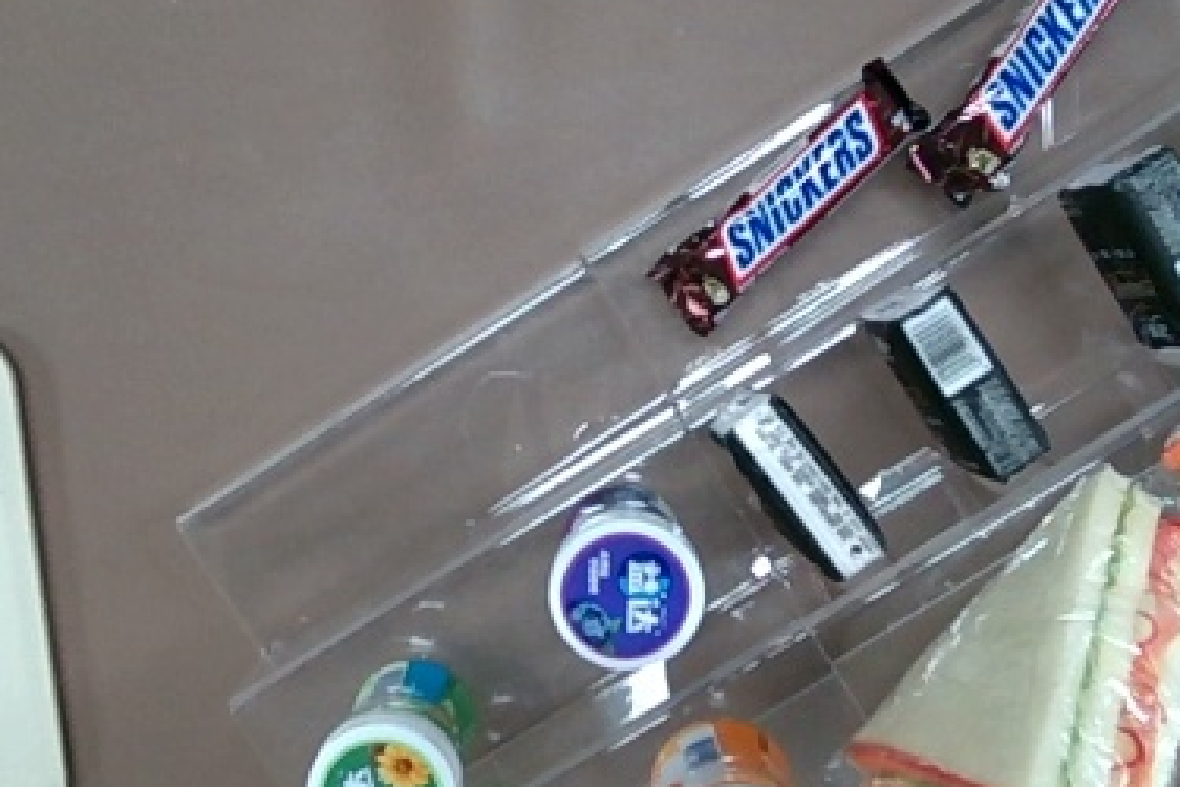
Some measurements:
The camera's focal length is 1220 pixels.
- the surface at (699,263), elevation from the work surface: 4 centimetres
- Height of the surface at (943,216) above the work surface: 0 centimetres
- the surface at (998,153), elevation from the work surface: 4 centimetres
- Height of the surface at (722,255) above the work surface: 5 centimetres
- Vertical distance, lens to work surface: 59 centimetres
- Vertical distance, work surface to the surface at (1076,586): 19 centimetres
